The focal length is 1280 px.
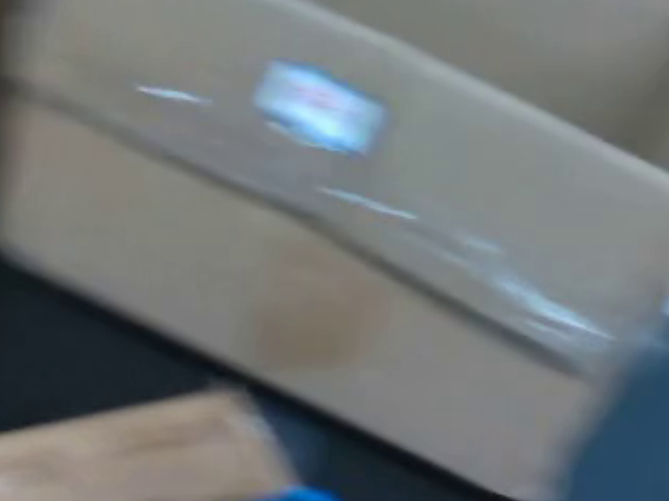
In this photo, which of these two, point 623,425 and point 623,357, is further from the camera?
point 623,425

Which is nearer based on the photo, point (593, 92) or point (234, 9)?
point (234, 9)

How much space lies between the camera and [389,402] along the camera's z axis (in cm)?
55.3

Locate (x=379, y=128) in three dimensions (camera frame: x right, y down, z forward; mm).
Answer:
(16, -45, 468)

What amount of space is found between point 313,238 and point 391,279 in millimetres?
35

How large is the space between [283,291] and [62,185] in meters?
0.10

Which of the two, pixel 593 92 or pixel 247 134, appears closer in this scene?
pixel 247 134

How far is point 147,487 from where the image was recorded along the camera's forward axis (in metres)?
0.49

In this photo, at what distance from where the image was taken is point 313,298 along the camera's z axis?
53.2 centimetres

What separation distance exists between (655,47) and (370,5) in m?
0.14

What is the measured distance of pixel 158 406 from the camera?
526mm

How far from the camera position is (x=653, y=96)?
613mm

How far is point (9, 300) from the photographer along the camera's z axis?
0.56 metres

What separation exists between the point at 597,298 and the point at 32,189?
24.3 cm

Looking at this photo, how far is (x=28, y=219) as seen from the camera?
22.18 inches

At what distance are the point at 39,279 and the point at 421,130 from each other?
0.679 feet

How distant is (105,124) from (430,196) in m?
0.14

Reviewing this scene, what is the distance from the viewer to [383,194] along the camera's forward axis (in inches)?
18.93

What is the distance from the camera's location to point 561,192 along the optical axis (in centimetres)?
45.7

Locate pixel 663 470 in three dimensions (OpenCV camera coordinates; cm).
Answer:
(15.5, 10.3, 61.2)

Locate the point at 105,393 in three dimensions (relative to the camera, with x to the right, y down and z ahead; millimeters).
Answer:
(-95, 60, 543)
